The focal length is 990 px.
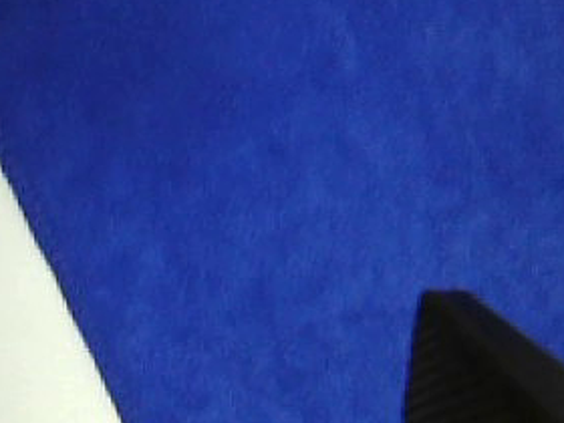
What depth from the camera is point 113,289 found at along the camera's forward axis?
0.32m

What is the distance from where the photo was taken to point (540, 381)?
0.330ft

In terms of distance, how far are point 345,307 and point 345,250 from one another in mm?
20

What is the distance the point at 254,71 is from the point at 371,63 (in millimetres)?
43

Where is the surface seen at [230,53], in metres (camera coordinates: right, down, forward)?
(-0.016, -0.052, 0.322)

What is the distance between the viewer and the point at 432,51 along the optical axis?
353 mm

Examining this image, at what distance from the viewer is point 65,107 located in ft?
1.00

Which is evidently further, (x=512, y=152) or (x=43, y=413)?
(x=512, y=152)

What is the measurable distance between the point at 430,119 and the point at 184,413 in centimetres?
13.1

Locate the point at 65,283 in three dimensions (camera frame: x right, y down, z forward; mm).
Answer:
(-68, 23, 313)

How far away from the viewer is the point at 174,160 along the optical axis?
0.32 m

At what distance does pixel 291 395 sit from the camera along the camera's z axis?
350 mm

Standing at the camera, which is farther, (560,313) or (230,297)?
(560,313)

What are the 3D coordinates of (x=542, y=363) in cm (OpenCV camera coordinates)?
(2.5, 1.5, 10.5)

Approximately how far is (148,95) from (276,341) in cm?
9.5

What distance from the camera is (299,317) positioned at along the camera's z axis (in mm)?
347

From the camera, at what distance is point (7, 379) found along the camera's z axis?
0.31 meters

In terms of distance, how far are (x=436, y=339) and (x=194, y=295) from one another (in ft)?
0.72

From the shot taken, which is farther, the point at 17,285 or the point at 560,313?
the point at 560,313

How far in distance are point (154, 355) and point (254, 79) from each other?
0.315ft

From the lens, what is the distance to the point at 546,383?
101 mm
